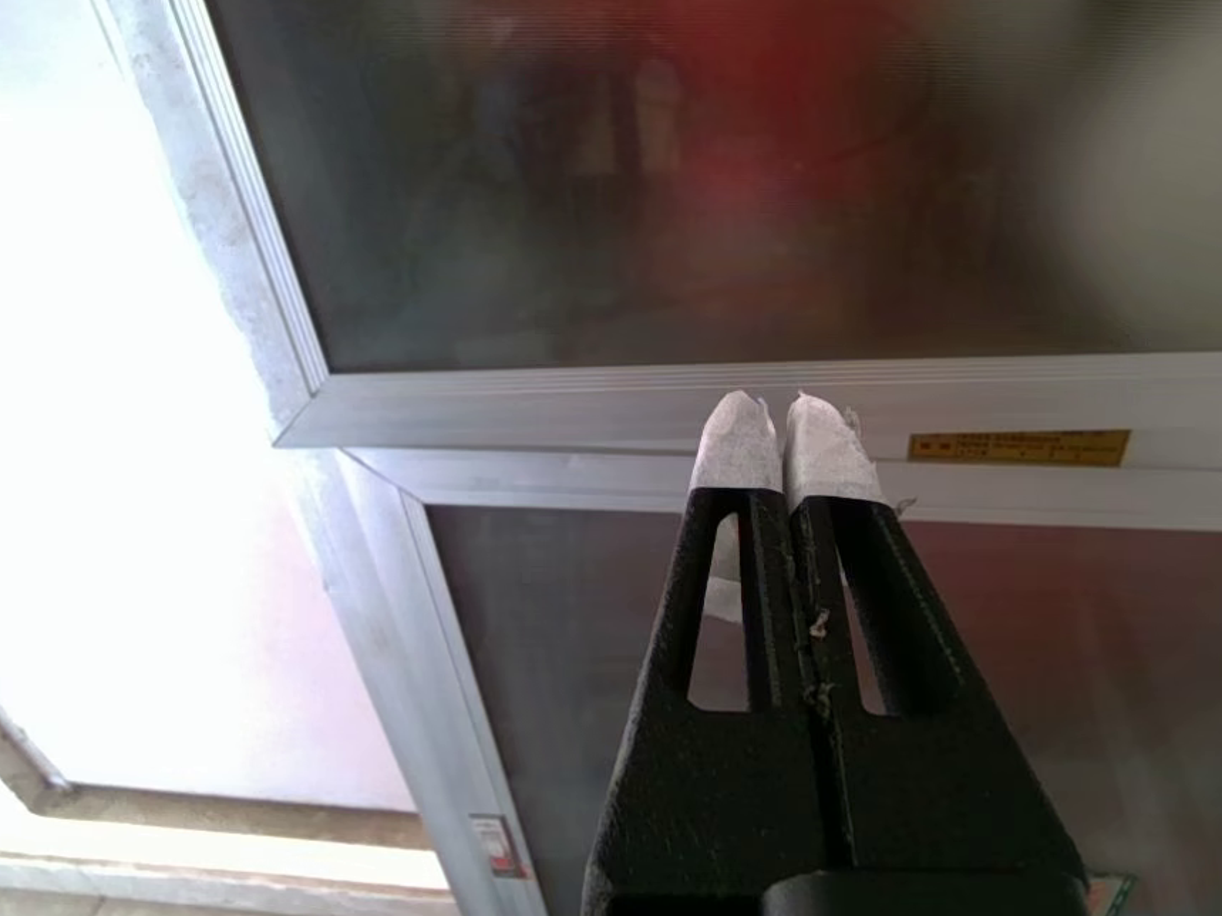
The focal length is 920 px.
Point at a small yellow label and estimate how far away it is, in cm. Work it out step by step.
Pixel: (1090, 448)
Opposite edges: (909, 448), (1125, 448)
Size in the image = 1125 - 909 = 216 px
True size ~ 8.7 cm
Depth = focal length * true size / size in the image = 920 * 8.7 / 216 = 37.1 cm
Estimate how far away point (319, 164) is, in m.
0.346
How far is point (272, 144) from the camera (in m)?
0.344
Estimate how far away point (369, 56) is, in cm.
31.9
